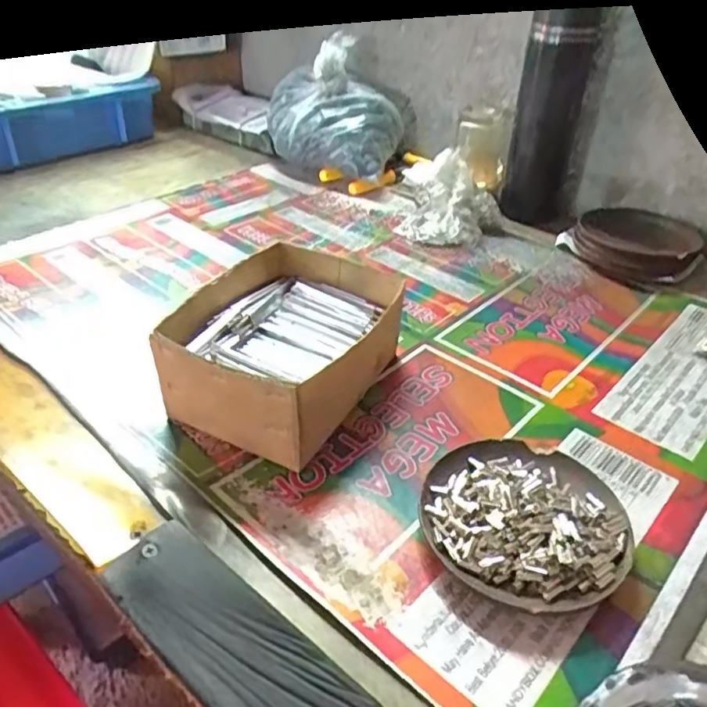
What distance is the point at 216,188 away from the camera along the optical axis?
73.9cm

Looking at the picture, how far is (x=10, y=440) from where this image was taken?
409 millimetres

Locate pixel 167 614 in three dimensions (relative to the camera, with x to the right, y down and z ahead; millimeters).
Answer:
(-92, 129, 309)

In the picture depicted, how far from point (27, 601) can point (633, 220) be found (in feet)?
3.380

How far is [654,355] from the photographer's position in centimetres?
50.5

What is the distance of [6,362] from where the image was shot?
470 mm

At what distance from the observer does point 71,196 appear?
29.70 inches

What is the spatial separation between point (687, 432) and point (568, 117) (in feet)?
1.232

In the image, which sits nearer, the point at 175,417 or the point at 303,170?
the point at 175,417

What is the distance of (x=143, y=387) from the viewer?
24.20 inches

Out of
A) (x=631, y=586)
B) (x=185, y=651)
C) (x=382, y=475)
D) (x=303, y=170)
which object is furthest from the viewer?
(x=303, y=170)

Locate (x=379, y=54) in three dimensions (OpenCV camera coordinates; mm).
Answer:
(35, -395, 826)

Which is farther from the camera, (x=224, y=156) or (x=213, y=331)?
(x=224, y=156)

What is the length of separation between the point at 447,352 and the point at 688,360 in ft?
0.630

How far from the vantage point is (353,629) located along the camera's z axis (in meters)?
0.308

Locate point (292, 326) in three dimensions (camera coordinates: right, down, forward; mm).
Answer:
(-45, -20, 466)

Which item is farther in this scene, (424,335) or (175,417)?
(424,335)

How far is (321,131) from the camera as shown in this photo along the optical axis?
732 millimetres

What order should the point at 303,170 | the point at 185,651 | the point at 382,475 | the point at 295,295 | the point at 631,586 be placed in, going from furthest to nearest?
the point at 303,170, the point at 295,295, the point at 382,475, the point at 631,586, the point at 185,651

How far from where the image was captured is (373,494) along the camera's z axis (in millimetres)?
385

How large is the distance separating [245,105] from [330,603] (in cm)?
77.0

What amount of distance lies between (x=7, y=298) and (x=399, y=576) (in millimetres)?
436

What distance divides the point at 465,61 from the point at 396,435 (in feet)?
1.685
